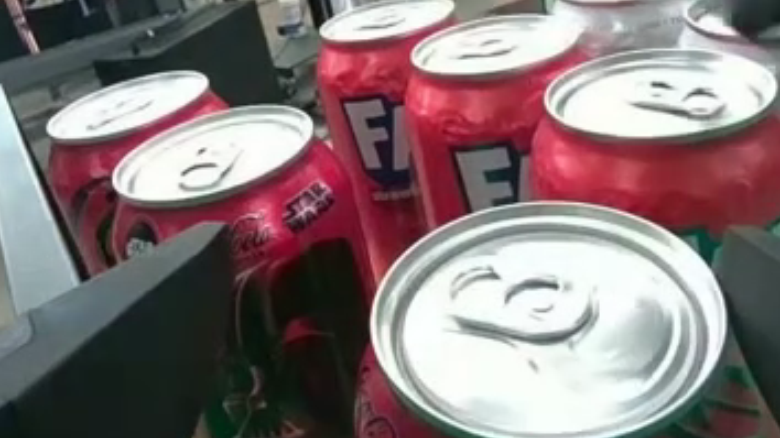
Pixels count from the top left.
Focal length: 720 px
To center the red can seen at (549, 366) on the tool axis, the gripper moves 9mm to the right and 9mm down.
